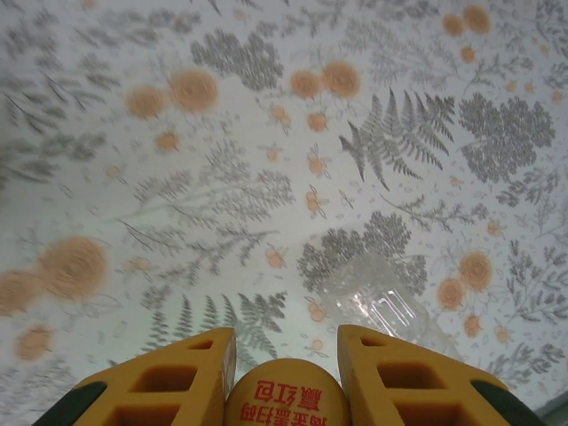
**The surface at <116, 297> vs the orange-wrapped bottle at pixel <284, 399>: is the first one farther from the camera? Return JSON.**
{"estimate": true}

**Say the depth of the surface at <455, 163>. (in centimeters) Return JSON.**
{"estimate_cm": 37.2}

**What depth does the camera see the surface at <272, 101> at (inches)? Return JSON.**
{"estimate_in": 12.8}

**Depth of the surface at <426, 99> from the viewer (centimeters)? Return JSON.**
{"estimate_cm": 37.6}

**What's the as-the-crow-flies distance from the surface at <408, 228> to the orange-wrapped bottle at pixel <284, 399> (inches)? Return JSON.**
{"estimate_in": 11.5}

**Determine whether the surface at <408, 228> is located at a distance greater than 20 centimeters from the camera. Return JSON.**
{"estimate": true}

